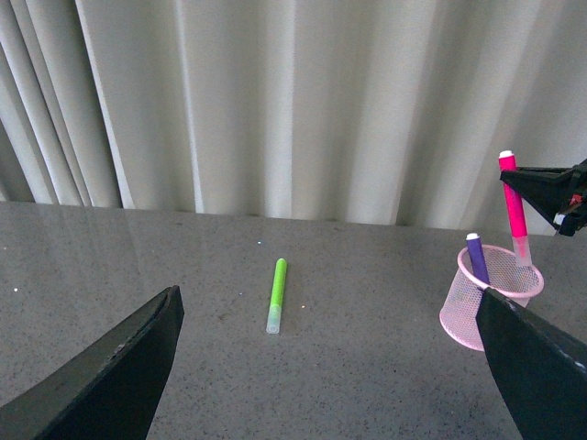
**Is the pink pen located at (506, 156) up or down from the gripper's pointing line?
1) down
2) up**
1) down

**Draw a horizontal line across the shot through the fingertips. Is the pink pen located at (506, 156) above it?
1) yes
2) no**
1) yes

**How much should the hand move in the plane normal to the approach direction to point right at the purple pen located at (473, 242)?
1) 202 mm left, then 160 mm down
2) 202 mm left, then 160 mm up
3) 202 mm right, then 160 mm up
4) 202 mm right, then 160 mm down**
4) 202 mm right, then 160 mm down

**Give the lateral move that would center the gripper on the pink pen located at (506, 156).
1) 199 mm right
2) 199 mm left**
1) 199 mm right

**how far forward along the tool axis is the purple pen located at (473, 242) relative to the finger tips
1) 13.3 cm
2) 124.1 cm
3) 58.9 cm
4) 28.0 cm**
4) 28.0 cm

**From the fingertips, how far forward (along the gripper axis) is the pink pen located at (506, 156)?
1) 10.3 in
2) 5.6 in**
1) 10.3 in

